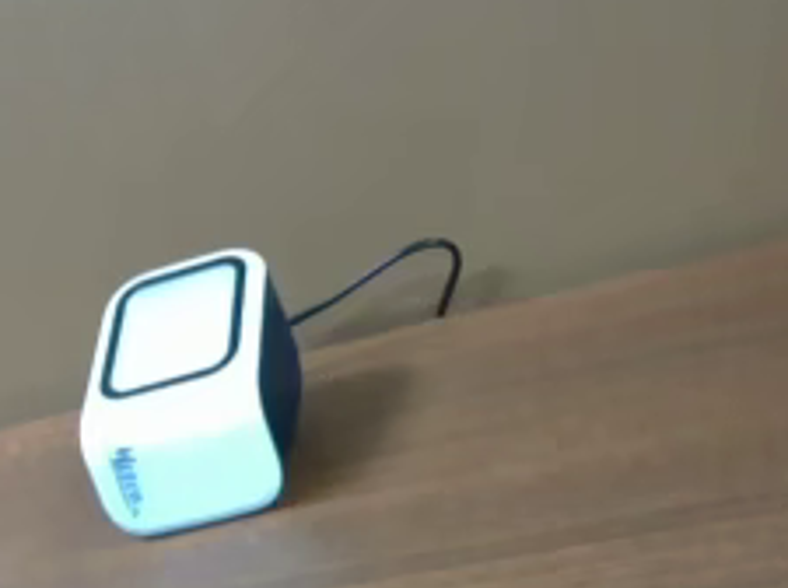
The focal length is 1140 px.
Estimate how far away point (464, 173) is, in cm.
62.6
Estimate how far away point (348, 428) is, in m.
0.568
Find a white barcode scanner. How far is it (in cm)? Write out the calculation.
Location: (201, 379)
Edges: (82, 420), (299, 366)
Apparent size = sqrt((299 - 82)^2 + (420 - 366)^2) = 224 px
Actual size ≈ 10.4 cm
Depth = focal length * actual size / apparent size = 1140 * 10.4 / 224 = 52.9 cm
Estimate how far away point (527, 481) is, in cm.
47.4
